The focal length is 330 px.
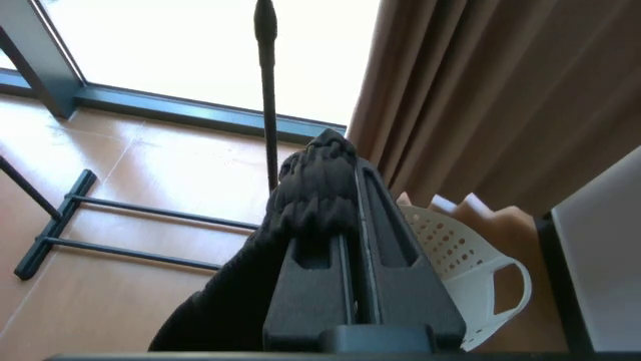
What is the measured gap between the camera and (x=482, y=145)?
1.058 metres

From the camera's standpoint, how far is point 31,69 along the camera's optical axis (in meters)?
1.219

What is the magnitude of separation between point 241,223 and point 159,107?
2.257 feet

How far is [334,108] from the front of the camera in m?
1.504

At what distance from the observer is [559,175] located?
1.151 meters

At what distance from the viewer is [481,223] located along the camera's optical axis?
1392 millimetres

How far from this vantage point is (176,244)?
3.809 ft

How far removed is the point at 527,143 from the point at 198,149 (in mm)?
1247

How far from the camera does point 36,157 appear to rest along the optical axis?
1.300 meters

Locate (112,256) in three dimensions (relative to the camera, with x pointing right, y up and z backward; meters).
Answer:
(-0.703, -0.256, -1.109)

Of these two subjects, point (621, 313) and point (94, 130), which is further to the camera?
point (94, 130)

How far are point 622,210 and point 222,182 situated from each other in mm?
1398

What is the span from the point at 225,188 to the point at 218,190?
2.8 centimetres

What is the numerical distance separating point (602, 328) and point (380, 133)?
95.2 centimetres

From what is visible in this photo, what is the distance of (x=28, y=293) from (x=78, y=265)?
0.472ft

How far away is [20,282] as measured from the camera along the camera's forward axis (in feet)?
3.370

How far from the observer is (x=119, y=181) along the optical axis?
128.3 centimetres

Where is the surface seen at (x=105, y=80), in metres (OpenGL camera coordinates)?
(-0.991, 0.470, -1.510)

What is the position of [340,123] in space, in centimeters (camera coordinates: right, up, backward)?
(10.3, 27.1, -153.9)

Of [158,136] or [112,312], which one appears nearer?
[112,312]
